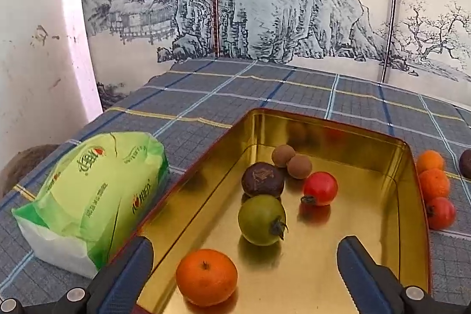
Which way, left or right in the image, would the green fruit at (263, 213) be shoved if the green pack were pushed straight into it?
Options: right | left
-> right
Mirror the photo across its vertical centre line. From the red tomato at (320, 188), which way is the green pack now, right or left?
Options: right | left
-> right
